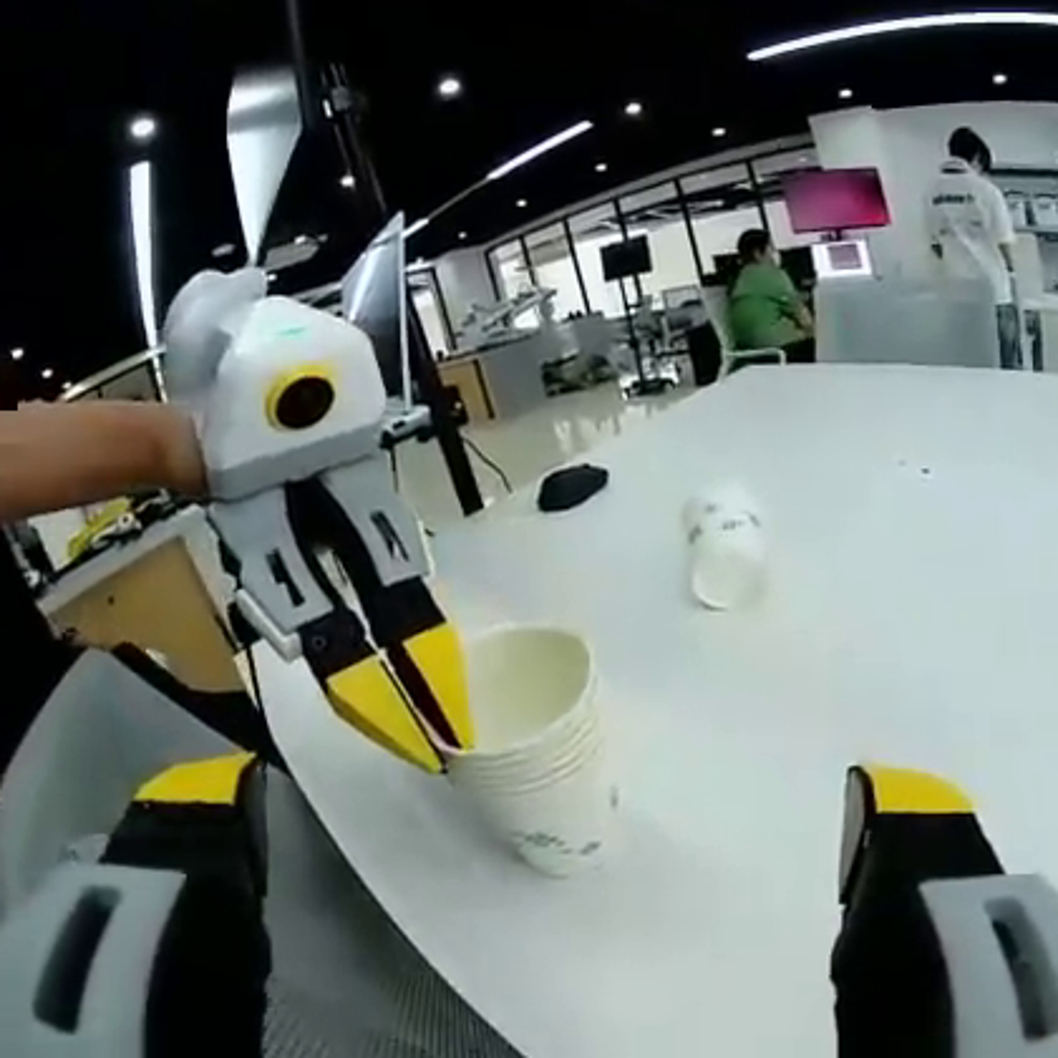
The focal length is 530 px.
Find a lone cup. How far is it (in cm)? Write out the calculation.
Position in the image: (726, 552)
Endpoints: (688, 550), (764, 545)
Span in the image = √((764 - 688)² + (550 - 545)²) = 76 px
True span ≈ 5.6 cm
Depth = focal length × true span / span in the image = 530 × 5.6 / 76 = 39.1 cm
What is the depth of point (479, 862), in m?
0.228
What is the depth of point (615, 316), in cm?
525.3
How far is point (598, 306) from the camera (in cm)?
535.1
